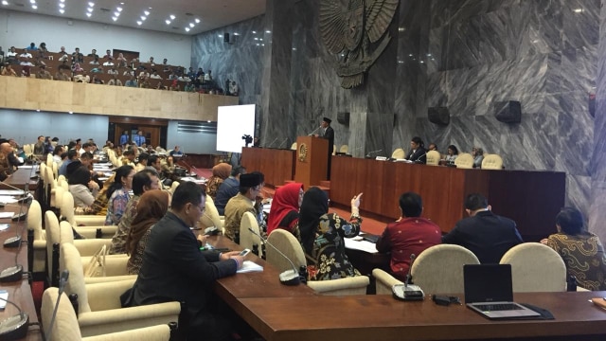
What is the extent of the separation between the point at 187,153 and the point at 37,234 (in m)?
17.4

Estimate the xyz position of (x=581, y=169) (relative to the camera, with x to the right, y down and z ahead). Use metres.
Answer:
(4.29, -0.02, 7.91)

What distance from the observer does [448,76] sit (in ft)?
36.3

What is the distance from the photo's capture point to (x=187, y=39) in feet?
79.3

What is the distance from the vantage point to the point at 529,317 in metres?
2.20

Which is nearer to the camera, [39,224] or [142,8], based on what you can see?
[39,224]

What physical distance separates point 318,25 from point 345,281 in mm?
12838

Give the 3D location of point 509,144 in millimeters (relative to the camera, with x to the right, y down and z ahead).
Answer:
(3774, -475, 9383)

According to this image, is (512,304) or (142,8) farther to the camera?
(142,8)

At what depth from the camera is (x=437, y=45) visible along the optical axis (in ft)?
37.5

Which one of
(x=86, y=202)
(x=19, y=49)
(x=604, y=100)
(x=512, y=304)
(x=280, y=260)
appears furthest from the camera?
(x=19, y=49)

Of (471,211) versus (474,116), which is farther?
(474,116)

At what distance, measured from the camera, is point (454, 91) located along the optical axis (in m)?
10.8

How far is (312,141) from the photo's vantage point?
1018 centimetres

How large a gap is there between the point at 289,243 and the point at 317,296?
726 millimetres

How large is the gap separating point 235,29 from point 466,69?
12.3m

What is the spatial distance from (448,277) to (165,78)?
63.8 ft

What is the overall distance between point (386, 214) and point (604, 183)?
12.0 ft

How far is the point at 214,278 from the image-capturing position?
106 inches

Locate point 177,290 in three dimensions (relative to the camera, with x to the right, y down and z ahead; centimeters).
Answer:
(-66, 63, 271)

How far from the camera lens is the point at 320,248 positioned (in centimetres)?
346

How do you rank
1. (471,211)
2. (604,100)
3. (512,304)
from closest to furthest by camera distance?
1. (512,304)
2. (471,211)
3. (604,100)

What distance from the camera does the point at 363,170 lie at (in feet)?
29.6
